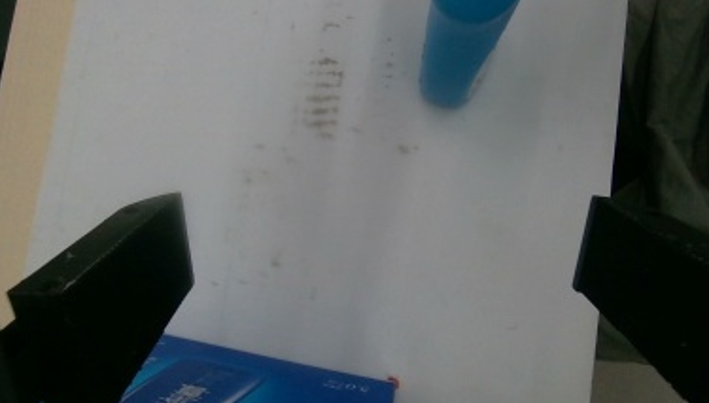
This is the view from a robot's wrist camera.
Operator: Depth reading at pixel x=577, y=10?
Robot: 34.3 cm
Operator: Which of pixel x=498, y=279 and pixel x=87, y=10 is at the greater distance from the camera?
Robot: Pixel x=87, y=10
Operator: distance from camera to pixel x=331, y=103?
Robot: 35.6 cm
Operator: How far is pixel x=481, y=305 from me, looking through this camera?
Robot: 32.8 cm
